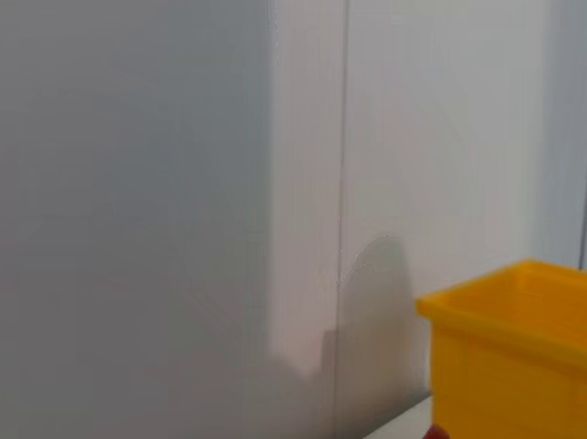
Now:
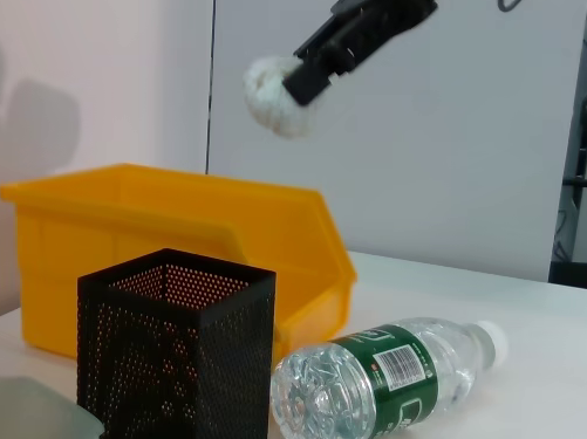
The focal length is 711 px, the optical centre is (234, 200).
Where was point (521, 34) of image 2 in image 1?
out of view
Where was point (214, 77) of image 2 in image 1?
out of view
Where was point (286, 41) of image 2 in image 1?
out of view
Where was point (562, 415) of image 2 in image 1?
out of view
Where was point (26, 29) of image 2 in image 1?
[424, 113]
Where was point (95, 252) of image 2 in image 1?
[541, 394]
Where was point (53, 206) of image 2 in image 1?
[487, 333]
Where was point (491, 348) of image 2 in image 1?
out of view
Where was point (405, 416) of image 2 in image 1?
out of view
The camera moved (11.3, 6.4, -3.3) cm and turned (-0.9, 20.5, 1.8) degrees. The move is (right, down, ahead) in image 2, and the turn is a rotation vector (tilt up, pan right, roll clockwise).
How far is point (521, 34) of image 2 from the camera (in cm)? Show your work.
Same point in image 1: out of view, so can't triangulate
Depth by eye ~ 71.9 cm
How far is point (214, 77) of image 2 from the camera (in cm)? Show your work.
Same point in image 1: out of view, so can't triangulate
Depth by eye ~ 85.1 cm
